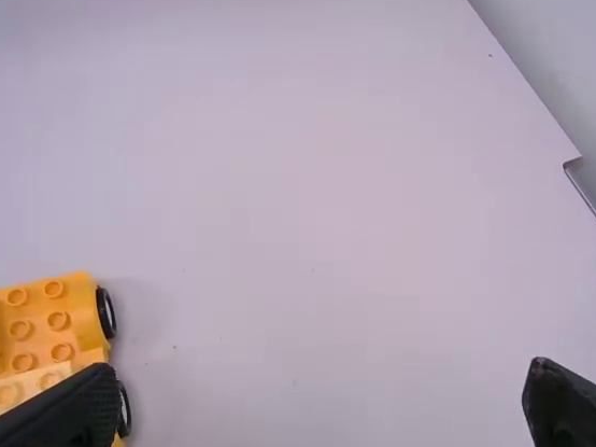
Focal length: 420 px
left or right to line up w/ the paler block at x=14, y=392? Format: JSON
=> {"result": "left"}
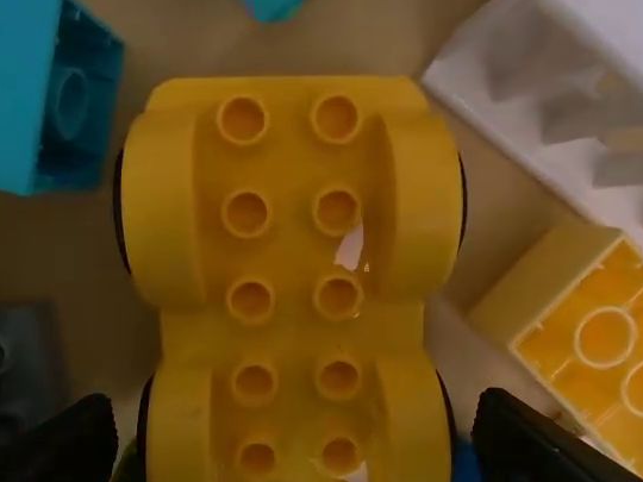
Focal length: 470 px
left or right to line up w/ the dark brick at x=10, y=370? Format: JSON
=> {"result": "left"}
